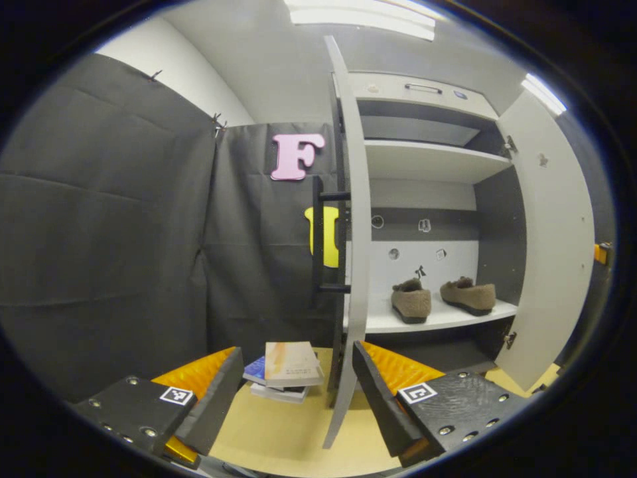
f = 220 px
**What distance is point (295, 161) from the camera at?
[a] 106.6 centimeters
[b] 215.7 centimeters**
a

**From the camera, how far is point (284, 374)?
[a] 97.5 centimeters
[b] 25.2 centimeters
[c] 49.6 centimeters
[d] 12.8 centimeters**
c

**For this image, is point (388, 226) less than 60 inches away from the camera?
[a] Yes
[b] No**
a

